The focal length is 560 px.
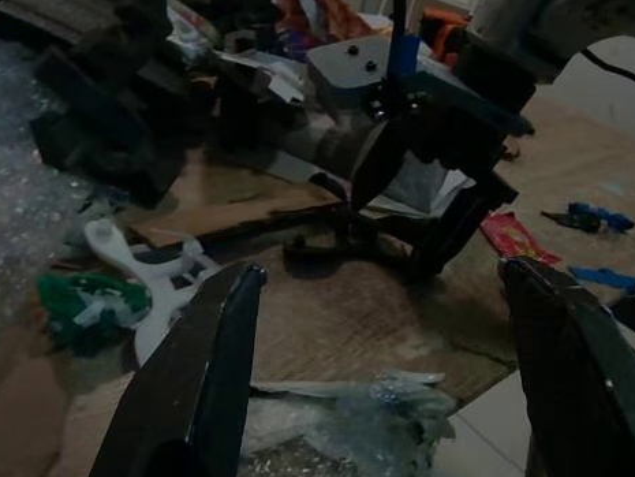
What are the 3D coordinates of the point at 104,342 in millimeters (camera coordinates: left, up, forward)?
(96, -46, 254)

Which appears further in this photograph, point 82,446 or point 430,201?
point 430,201

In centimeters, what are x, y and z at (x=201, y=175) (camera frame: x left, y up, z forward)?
(8.6, 4.7, 41.1)

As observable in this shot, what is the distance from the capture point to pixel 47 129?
0.31 meters

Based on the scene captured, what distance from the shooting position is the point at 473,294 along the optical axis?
35.3 centimetres

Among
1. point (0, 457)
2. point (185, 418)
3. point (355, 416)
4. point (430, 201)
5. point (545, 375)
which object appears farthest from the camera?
point (430, 201)

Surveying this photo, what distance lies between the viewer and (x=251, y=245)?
348 millimetres

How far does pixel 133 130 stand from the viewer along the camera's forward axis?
1.151 feet

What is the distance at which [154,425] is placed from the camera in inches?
2.73

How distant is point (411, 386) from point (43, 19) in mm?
342

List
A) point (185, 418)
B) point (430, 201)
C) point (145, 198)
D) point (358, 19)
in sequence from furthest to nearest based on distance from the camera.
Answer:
point (358, 19) → point (430, 201) → point (145, 198) → point (185, 418)

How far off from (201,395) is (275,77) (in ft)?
1.24

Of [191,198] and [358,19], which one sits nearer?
[191,198]

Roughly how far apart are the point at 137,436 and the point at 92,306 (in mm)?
195

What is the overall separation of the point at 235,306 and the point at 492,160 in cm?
25.0

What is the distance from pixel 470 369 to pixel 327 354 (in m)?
0.08

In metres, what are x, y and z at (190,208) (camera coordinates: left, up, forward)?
(0.084, 0.020, 0.370)

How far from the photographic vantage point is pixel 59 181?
314mm

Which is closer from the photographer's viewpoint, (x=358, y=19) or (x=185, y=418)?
(x=185, y=418)

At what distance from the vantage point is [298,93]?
0.43 meters

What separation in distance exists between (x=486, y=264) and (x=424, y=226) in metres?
0.05

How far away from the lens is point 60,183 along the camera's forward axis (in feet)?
1.03

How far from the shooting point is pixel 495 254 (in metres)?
0.40
